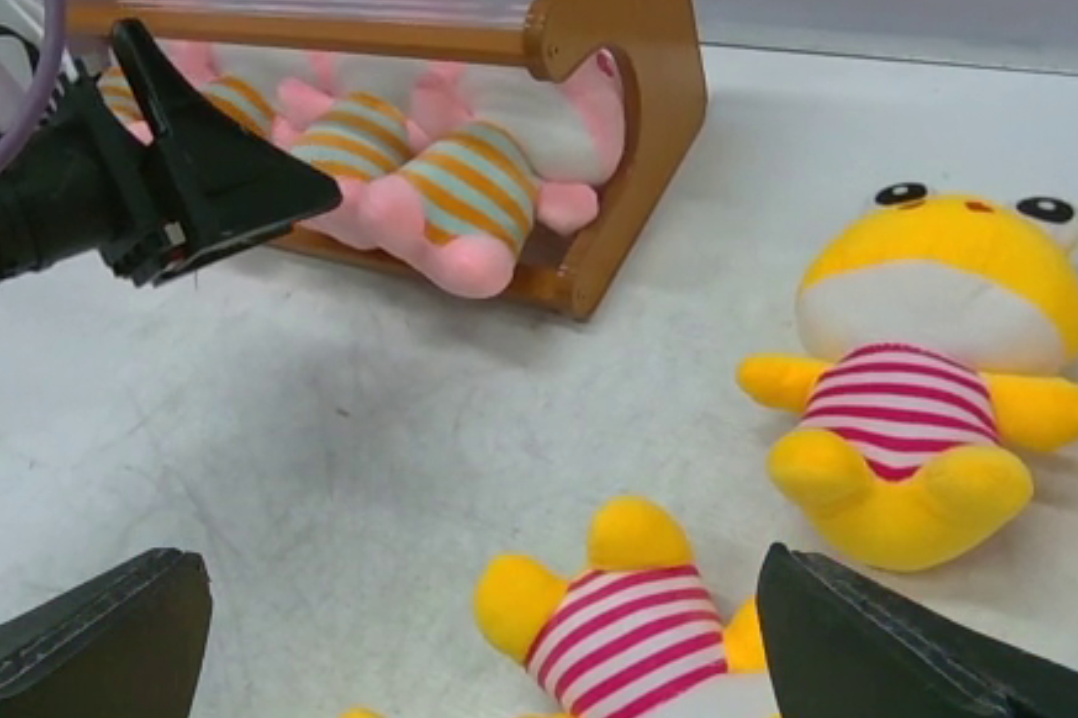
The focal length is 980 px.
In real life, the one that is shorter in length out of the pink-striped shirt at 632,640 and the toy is the pink-striped shirt.
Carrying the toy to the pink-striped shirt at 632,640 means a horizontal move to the left in the frame.
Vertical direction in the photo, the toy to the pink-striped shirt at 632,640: down.
